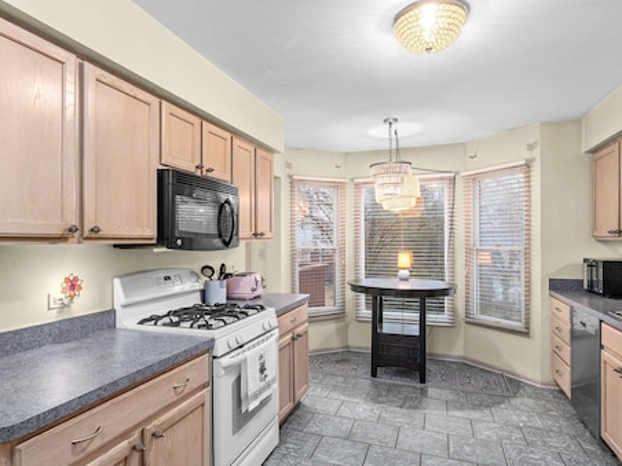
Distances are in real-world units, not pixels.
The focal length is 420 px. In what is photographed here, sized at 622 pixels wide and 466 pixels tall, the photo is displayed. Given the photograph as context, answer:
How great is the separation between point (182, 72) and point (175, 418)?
1792 millimetres

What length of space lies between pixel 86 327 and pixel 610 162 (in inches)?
155

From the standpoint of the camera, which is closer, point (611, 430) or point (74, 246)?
point (74, 246)

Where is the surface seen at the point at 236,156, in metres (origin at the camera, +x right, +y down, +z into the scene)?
(-0.55, -0.56, 2.99)

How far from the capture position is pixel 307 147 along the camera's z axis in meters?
4.89

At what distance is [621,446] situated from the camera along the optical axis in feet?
8.08

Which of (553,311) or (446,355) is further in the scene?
(446,355)

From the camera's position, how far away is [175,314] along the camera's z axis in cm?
239

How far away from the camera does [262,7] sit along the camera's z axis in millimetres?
1977

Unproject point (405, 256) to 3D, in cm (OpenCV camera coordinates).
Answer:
(100, 25, 456)

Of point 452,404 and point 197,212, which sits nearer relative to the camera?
point 197,212

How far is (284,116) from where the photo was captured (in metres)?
3.71

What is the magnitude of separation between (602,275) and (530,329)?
0.96 m

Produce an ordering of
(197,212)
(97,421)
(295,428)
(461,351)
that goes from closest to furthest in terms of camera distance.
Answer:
1. (97,421)
2. (197,212)
3. (295,428)
4. (461,351)

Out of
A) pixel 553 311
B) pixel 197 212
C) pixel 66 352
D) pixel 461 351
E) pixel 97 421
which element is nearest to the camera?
pixel 97 421

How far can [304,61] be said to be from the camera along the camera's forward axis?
2587 mm

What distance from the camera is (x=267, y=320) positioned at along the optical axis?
8.32 ft

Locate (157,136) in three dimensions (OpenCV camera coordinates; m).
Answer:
(-0.81, -0.51, 2.13)

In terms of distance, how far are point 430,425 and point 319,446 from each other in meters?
0.88

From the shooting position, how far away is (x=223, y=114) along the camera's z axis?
2725mm

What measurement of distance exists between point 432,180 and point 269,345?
3225 millimetres

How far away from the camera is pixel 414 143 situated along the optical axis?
4.75m

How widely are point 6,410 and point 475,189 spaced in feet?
15.0
